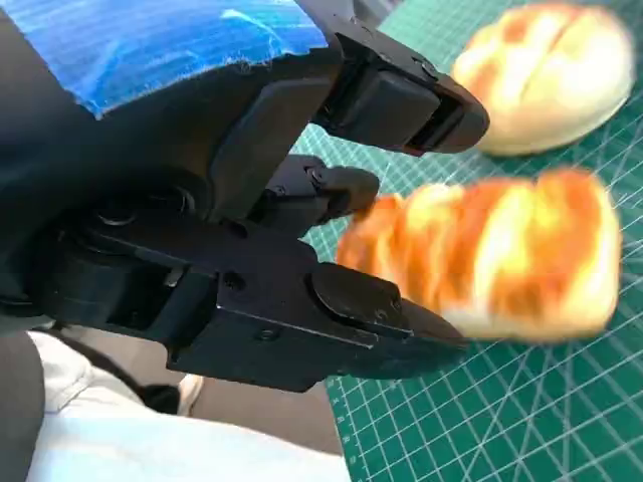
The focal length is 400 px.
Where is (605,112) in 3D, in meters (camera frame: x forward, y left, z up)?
(0.163, -0.119, 0.055)

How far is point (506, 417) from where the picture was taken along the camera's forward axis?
5.48 inches

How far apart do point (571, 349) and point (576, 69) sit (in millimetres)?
109

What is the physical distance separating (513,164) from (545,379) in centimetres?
10.6

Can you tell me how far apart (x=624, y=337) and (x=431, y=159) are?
0.141m

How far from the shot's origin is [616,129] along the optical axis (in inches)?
6.59

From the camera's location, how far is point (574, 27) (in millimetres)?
160

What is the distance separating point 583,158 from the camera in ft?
0.561

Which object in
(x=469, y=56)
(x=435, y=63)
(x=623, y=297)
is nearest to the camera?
(x=623, y=297)

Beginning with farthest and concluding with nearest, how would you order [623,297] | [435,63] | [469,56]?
[435,63] > [469,56] > [623,297]

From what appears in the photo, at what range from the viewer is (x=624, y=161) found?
158mm

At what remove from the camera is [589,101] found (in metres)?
0.159

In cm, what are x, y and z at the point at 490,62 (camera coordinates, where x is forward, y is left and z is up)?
(17.7, -7.8, 8.2)

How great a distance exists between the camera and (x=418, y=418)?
0.525ft

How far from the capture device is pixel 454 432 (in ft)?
0.485

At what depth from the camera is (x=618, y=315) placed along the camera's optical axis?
132 millimetres

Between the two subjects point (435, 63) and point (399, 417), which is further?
point (435, 63)

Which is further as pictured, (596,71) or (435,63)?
(435,63)

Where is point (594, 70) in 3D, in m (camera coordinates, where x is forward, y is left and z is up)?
(0.153, -0.108, 0.068)

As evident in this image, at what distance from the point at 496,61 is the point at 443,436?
0.161 m

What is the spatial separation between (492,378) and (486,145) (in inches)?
4.46
